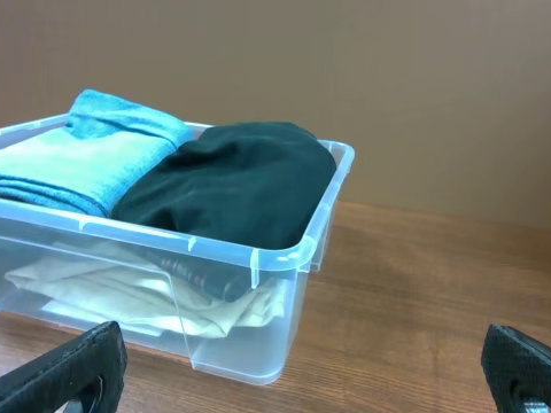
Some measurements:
<question>How much farther forward along the tool axis is the dark garment near (233, 191) than the fingertips?</question>
<answer>19.6 centimetres ahead.</answer>
<question>Sideways adjustment for the cream garment near (122, 293)?</question>
<answer>Estimate: 14.9 centimetres to the left.</answer>
<question>In which direction and by how much should the end effector translate sideways to align with the dark garment near (233, 191)?</question>
<answer>6.3 centimetres to the left to line up with the dark garment near (233, 191).</answer>
<question>How far past the fingertips, in the pointing direction, is the cream garment near (122, 293)?</question>
<answer>16.0 centimetres along the approach axis.</answer>
